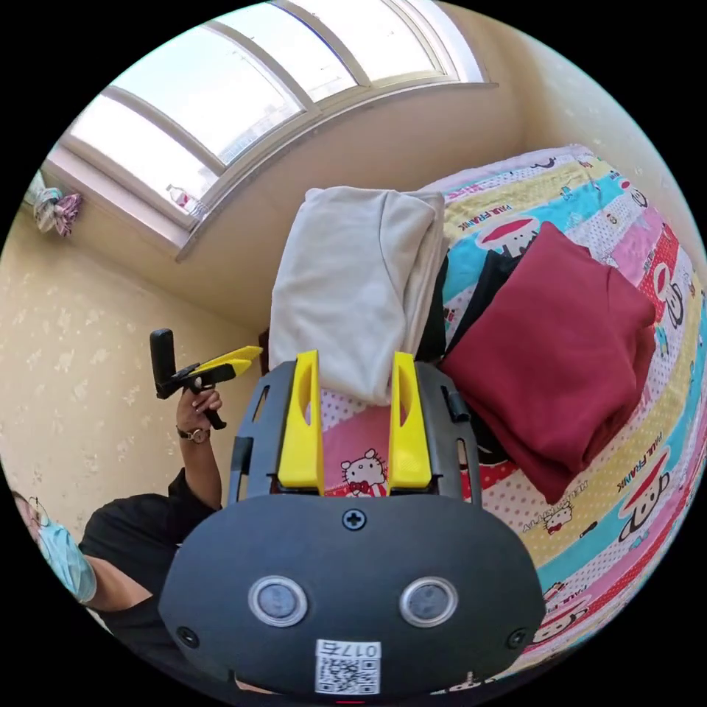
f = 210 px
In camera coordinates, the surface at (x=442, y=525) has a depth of 1.6 in.
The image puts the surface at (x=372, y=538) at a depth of 1.6 in.
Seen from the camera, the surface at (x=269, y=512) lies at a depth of 1.7 in.
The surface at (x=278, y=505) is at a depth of 1.8 in.
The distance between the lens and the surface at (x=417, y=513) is 1.7 in.
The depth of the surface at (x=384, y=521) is 1.7 in.
